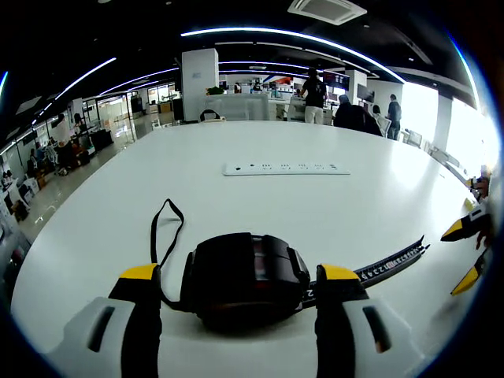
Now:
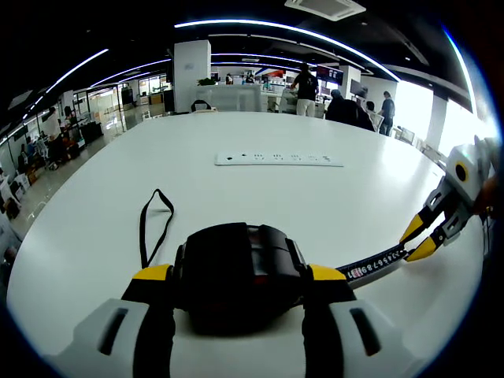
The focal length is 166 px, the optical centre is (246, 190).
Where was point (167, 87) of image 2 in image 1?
[176, 96]
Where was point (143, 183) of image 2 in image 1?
[153, 192]
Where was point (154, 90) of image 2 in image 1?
[163, 98]
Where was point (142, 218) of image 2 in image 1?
[152, 227]
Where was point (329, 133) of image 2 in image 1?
[337, 140]
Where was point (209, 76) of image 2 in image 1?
[217, 85]
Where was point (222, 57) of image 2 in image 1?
[229, 65]
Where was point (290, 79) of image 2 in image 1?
[297, 85]
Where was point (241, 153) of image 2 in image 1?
[249, 164]
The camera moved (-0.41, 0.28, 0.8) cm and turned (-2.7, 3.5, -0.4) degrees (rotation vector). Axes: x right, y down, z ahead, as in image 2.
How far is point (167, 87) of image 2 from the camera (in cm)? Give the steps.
Match in image 1: (176, 96)
Lens distortion: too large to triangulate
Depth ≈ 443.2 cm
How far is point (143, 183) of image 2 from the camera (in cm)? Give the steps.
Match in image 1: (153, 192)
Lens distortion: too large to triangulate
Depth ≈ 25.9 cm
